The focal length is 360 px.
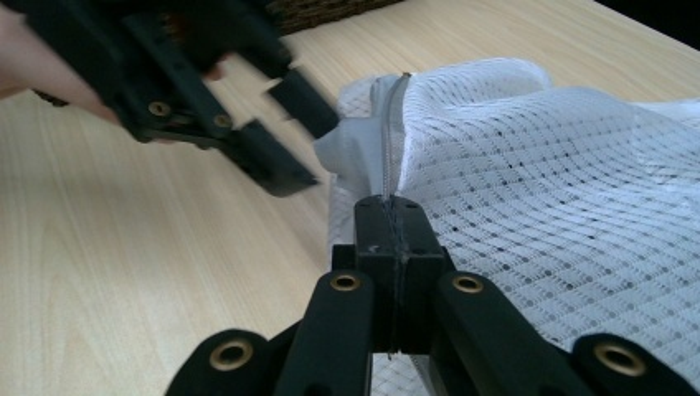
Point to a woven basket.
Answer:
(331, 9)

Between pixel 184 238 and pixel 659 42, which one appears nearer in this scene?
pixel 184 238

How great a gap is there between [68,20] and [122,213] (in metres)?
0.15

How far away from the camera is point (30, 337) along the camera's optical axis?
0.19 metres

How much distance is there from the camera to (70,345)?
190mm

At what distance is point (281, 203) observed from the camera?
23.8cm

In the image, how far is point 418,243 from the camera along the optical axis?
7.8 cm

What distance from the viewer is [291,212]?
9.23 inches

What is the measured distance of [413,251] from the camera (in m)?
0.08

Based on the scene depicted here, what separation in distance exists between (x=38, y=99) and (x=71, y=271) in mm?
180

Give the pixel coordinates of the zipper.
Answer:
(390, 141)

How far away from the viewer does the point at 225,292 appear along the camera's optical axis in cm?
20.5

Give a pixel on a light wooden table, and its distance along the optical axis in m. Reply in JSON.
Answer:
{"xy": [149, 273], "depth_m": 0.213}

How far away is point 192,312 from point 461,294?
17.8 centimetres

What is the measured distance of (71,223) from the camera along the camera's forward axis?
232 millimetres

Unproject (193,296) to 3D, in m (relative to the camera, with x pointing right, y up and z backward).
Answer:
(-0.089, -0.056, -0.205)

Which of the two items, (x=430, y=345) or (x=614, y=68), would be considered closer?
(x=430, y=345)

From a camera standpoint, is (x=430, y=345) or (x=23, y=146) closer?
(x=430, y=345)

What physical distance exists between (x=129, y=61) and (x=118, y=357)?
0.494 ft

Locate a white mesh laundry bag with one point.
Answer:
(545,198)

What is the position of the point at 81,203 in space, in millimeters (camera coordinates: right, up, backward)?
(-181, -4, -241)
